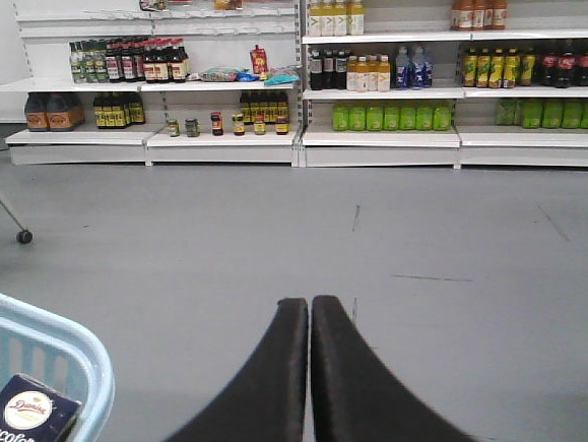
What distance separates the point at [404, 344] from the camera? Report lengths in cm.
That's 151.2 cm.
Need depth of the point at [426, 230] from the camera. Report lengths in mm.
It's 2163 mm away.
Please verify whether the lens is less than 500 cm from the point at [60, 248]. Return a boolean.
True
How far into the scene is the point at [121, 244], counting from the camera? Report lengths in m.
Approximately 2.178 m.
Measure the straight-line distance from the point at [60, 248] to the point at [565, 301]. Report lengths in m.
Best guess: 1.963 m.
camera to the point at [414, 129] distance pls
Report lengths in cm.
Depth: 293.9 cm.
